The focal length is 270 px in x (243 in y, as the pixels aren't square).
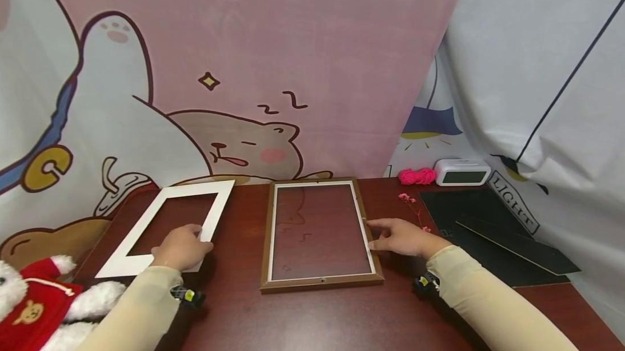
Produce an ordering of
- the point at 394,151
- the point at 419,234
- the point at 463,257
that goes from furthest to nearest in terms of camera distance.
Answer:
the point at 394,151
the point at 419,234
the point at 463,257

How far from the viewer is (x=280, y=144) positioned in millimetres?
662

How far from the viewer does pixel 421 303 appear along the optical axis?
1.622 ft

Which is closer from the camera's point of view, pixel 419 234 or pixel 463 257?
pixel 463 257

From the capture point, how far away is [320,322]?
47.2cm

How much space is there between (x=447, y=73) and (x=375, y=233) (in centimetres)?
40.8

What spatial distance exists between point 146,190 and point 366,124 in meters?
0.622

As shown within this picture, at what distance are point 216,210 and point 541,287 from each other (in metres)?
0.725

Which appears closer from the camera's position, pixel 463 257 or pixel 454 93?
pixel 463 257

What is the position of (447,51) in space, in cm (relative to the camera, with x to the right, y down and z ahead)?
(26.3, -26.9, 51.8)

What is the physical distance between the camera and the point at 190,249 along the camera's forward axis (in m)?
0.476

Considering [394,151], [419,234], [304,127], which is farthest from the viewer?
[394,151]

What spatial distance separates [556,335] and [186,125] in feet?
2.465

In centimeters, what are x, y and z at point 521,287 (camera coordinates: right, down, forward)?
(43.2, 25.6, 52.8)

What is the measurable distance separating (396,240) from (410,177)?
296 mm

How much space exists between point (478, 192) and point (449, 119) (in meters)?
0.281

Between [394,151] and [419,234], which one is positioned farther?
[394,151]

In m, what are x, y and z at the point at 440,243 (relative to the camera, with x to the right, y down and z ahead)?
(0.230, 0.136, 0.469)

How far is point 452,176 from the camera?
2.366 feet

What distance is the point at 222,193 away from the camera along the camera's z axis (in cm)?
69.8

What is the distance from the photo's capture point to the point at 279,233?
38.76 inches

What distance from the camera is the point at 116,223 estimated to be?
0.677 meters

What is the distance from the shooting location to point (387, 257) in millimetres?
568
